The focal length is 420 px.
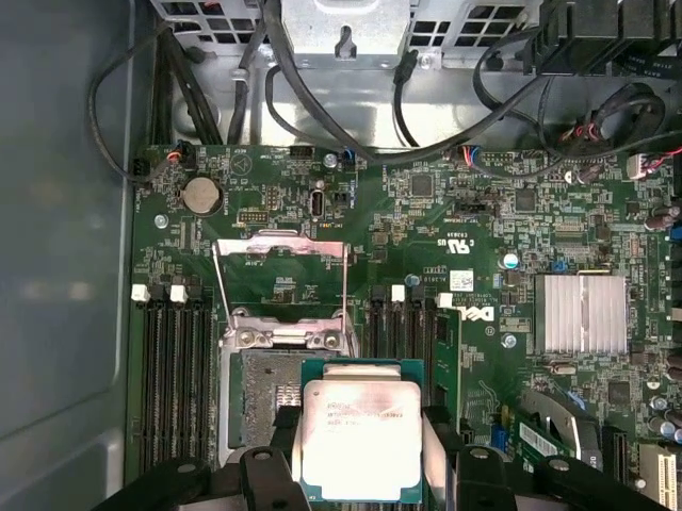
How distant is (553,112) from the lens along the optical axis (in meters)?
0.238

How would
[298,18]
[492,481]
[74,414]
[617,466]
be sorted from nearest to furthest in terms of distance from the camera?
[492,481]
[298,18]
[74,414]
[617,466]

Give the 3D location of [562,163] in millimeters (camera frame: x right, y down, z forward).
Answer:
(126, -55, 236)

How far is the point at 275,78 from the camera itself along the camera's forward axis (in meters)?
0.255

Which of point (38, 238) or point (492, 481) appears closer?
point (492, 481)

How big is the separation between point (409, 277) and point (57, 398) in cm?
17.4

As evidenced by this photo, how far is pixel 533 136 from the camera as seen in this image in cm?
24.9

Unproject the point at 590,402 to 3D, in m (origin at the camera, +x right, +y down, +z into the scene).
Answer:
(0.139, 0.078, 0.230)

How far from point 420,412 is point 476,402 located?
9.4 cm

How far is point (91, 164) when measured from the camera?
0.201 metres

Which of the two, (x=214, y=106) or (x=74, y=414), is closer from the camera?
(x=74, y=414)

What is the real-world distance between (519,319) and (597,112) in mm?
118

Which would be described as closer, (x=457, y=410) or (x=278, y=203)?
(x=457, y=410)

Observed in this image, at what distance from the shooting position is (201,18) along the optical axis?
223 millimetres

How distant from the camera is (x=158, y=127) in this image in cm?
25.3

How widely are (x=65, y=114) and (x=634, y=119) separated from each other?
0.295 m

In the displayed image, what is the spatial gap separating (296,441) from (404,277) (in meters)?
0.121

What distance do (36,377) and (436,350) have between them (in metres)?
0.180

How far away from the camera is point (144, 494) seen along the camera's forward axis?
94 mm

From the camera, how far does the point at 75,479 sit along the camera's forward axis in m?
0.196

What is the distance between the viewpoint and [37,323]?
0.549 ft

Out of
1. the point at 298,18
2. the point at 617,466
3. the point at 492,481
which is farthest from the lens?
the point at 617,466

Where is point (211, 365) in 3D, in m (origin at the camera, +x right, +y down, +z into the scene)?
(-0.070, 0.058, 0.233)
